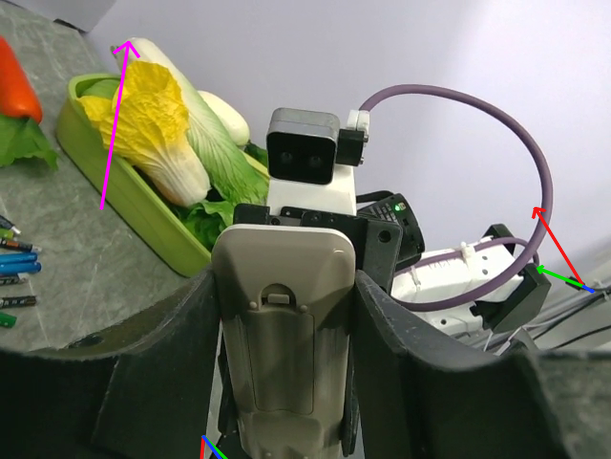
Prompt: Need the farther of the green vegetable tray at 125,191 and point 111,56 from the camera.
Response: For the green vegetable tray at 125,191 versus point 111,56, the deeper object is point 111,56.

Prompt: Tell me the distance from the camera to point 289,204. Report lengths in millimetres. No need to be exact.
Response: The z-distance from the camera to point 289,204 is 241 millimeters.

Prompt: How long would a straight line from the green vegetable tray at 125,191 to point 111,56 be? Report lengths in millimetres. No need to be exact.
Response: Between the green vegetable tray at 125,191 and point 111,56, the distance is 451 millimeters.

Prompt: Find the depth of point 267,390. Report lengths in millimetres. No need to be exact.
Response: Measured from the camera, point 267,390 is 153 millimeters away.

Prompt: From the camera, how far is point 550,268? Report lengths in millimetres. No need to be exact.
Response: The distance between the lens and point 550,268 is 751 millimeters.

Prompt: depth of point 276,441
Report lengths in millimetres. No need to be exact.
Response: Along the camera's viewing axis, point 276,441 is 164 millimeters out.

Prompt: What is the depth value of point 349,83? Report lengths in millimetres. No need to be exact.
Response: Point 349,83 lies at roughly 716 millimeters from the camera.

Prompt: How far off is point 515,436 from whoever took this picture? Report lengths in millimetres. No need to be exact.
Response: The picture puts point 515,436 at a depth of 42 millimeters.

